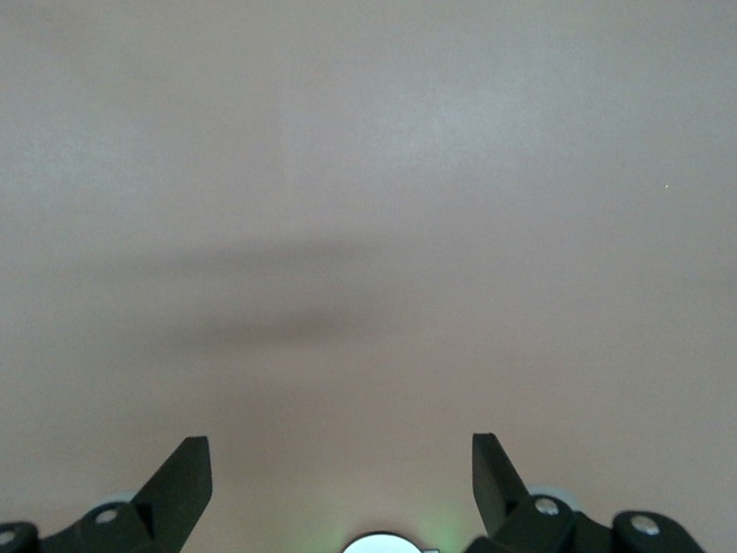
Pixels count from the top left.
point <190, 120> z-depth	57.7 centimeters
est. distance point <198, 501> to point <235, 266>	50.7 centimeters
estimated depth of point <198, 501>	13.8 centimeters
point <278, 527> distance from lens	71.3 centimeters
